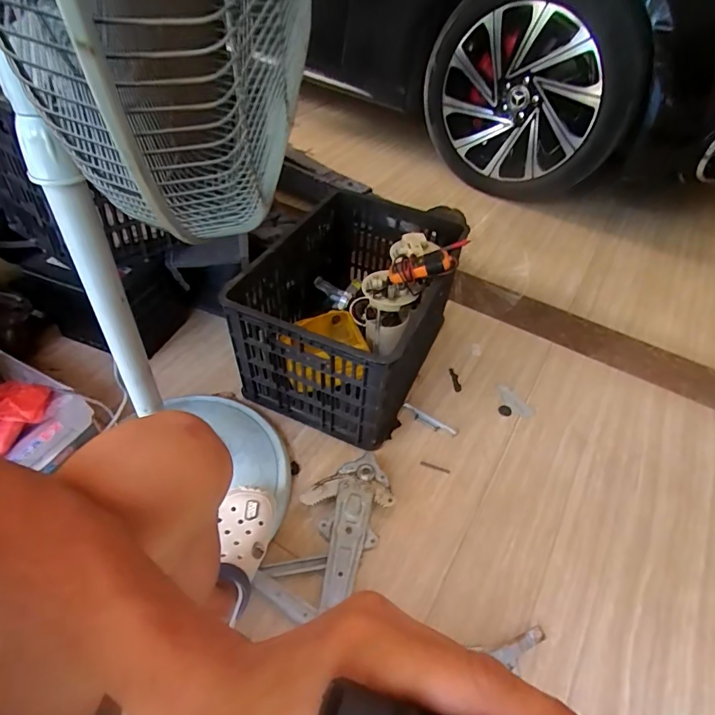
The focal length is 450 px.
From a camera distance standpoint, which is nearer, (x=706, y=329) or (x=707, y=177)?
(x=706, y=329)

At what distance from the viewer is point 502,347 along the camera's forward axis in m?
1.084

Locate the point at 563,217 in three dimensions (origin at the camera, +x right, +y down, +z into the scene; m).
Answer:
(0.699, -0.474, 1.520)

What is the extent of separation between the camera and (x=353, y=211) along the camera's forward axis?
3.387 ft

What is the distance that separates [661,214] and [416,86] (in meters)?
0.955

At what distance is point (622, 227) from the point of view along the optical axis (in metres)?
1.487

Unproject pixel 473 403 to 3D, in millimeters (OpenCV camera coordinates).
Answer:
(249, 98, 962)

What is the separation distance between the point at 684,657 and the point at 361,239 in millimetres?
972

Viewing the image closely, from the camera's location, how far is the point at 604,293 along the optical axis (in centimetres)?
124.9

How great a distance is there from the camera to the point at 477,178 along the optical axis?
158.3cm

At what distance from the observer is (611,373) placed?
3.467 ft

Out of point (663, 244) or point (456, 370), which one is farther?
point (663, 244)

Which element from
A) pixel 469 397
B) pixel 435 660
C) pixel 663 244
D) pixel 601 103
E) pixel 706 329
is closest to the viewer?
pixel 435 660

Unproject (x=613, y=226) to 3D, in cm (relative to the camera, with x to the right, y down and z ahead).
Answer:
(85.3, -43.5, 148.9)

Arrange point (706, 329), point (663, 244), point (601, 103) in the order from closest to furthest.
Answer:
1. point (706, 329)
2. point (601, 103)
3. point (663, 244)

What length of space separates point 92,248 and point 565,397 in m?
0.925

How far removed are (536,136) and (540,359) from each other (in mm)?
804

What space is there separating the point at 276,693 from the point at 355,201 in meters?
0.973

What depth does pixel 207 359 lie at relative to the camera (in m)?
1.016

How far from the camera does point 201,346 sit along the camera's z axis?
1.027 m

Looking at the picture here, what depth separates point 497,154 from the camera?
149.9 centimetres

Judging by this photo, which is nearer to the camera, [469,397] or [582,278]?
[469,397]

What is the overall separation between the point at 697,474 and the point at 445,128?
51.08 inches
